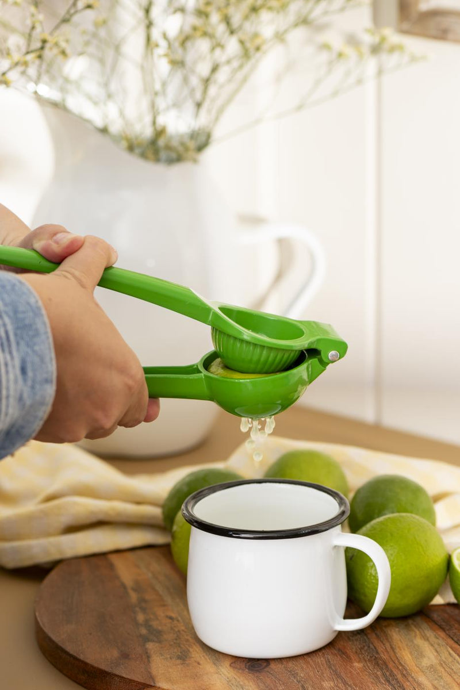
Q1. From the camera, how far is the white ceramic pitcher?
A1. 33.4 inches.

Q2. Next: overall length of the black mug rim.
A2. 3.3 inches.

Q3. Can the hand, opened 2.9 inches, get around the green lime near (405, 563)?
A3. Yes.

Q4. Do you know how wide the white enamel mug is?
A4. 3.6 inches.

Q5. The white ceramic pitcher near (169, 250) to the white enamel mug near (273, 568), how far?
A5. 14.5 inches.

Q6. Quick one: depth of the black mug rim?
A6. 21.0 inches.

